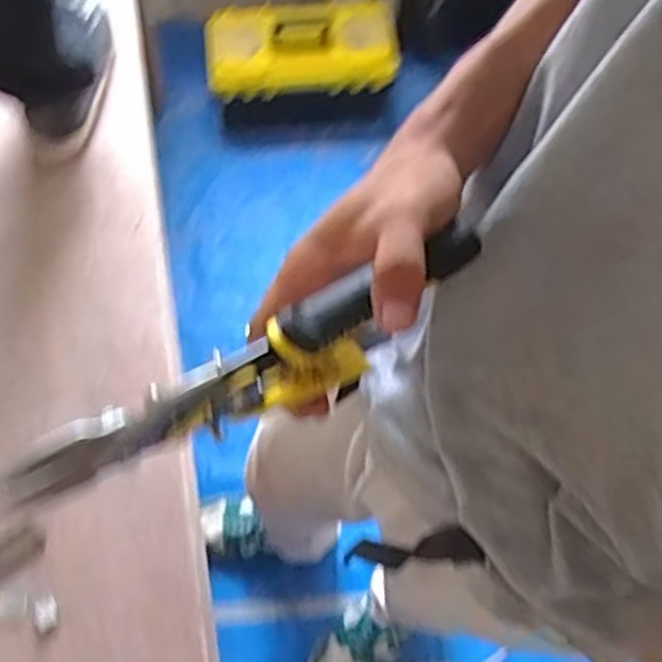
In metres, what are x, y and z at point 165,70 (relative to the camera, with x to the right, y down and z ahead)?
(-0.398, -0.612, 1.864)

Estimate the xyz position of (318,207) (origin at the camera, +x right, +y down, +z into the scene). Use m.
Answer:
(-0.037, -0.282, 1.841)

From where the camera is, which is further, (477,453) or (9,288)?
(9,288)

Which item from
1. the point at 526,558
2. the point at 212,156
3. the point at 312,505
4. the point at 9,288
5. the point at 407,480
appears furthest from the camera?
the point at 212,156

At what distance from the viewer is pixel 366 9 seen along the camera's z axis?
1.756 meters

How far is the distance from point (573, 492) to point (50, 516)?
51.3 centimetres

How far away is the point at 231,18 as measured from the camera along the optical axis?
176.0 centimetres

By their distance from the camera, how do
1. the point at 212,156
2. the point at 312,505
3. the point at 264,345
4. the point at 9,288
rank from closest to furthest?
1. the point at 264,345
2. the point at 9,288
3. the point at 312,505
4. the point at 212,156

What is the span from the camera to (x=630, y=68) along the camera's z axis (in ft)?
1.046

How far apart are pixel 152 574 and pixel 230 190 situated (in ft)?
3.962

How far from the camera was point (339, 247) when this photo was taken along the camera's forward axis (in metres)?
0.389

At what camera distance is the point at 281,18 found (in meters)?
1.718

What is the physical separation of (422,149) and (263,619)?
1173 mm

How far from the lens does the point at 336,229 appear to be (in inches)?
15.40

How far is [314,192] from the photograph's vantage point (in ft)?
5.986

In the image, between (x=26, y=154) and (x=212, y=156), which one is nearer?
(x=26, y=154)

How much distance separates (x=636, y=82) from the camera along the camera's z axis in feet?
1.050

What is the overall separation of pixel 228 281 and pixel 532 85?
129.9 centimetres

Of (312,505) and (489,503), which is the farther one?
(312,505)

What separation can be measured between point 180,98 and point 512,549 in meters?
1.630

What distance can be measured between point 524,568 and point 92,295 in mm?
581

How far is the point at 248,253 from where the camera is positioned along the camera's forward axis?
1.710 m

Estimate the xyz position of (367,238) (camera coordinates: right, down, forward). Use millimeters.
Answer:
(15, -43, 377)
